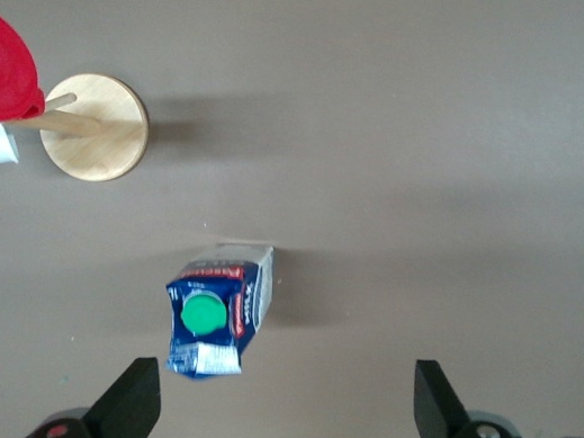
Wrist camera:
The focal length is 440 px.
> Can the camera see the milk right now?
yes
